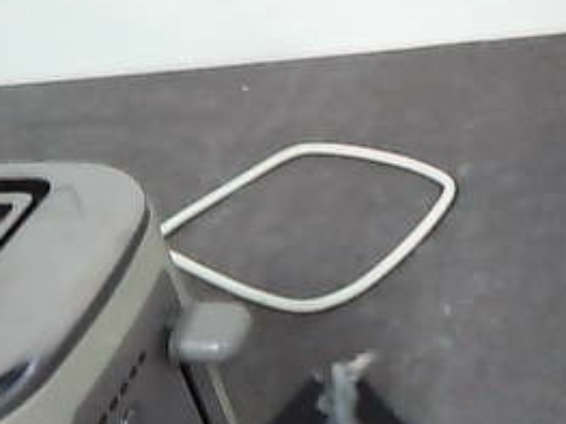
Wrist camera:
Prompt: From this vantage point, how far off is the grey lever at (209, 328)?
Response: 36.7 centimeters

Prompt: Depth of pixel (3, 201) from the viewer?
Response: 38.6 centimeters

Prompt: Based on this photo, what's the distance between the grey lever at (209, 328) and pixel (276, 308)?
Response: 21.6 centimeters

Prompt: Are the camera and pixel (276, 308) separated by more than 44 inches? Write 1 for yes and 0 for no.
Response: 0

